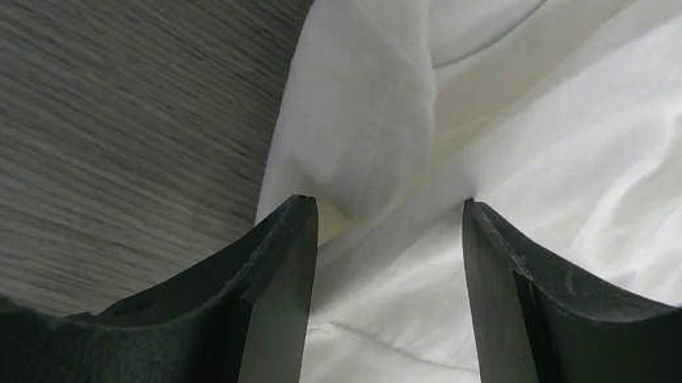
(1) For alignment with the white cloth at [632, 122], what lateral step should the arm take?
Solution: right 0.086 metres
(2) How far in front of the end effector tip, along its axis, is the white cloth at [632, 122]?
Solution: 0.041 metres
